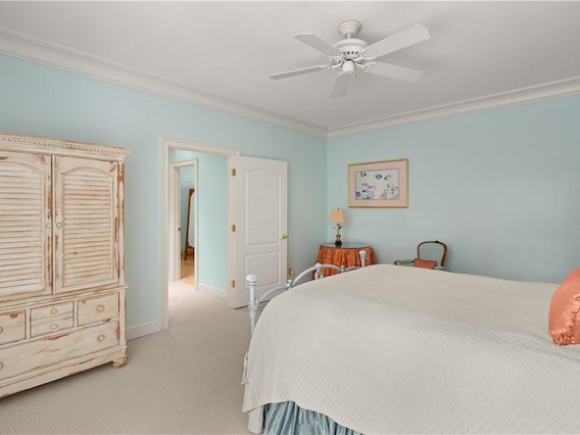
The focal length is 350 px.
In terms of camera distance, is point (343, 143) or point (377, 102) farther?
point (343, 143)

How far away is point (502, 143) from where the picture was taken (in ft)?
13.1

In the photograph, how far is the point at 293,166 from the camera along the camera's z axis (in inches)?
200

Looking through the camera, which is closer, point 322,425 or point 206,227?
point 322,425

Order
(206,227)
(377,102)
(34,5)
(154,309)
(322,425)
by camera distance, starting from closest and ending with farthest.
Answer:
(322,425) < (34,5) < (154,309) < (377,102) < (206,227)

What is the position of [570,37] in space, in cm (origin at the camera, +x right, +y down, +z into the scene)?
(208, -134, 262)

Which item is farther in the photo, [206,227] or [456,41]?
[206,227]

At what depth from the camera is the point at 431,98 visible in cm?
401

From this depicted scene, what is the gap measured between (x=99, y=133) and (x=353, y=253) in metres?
3.20

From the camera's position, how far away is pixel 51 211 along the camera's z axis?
7.81ft

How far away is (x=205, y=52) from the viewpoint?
2816 millimetres

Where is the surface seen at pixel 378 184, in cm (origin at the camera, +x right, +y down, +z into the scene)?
(127, -48, 502)

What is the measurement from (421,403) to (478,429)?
0.21 metres

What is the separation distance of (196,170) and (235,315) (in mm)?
2361

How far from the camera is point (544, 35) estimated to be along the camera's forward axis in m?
2.59

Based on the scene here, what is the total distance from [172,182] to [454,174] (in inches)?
173

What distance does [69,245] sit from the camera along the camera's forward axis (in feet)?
8.11

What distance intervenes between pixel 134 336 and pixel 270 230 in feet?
6.76

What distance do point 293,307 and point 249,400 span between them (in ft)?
1.90

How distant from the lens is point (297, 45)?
2689 millimetres

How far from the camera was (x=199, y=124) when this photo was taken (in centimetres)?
388

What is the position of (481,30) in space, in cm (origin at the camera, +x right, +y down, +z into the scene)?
(137, -134, 251)

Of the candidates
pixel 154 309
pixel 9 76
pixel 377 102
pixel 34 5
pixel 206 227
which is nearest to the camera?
pixel 34 5
